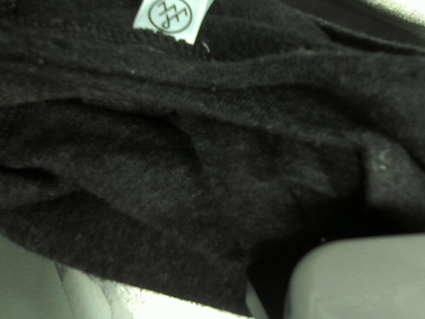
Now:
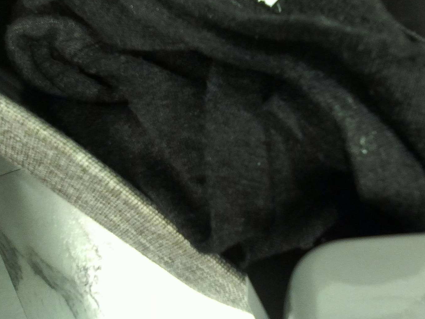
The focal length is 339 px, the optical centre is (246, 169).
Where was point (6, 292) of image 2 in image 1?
[54, 282]
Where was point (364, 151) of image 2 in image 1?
moved
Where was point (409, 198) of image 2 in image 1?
on the gripper
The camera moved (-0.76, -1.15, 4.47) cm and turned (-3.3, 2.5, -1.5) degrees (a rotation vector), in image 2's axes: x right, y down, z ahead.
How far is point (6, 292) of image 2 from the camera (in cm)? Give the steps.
In image 1: (54, 282)
Lens distortion: small
Without the rotation = (54, 282) rotated by (3.3, -2.5, 1.5) degrees = (35, 258)
Shift in y = 258 - 292 = -34 px
Pixels from centre = 258 - 169 = 89 px
Depth = (focal length * move down - pixels from centre * move ahead) / shift = (339 * (-1.15) - 89 * 4.47) / (-34) = (-389.85 - 397.83) / (-34) = -787.68 / (-34) = 23.2 cm
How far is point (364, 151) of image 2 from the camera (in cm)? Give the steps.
In image 1: it moved, so can't triangulate
Depth by eye: about 9.0 cm
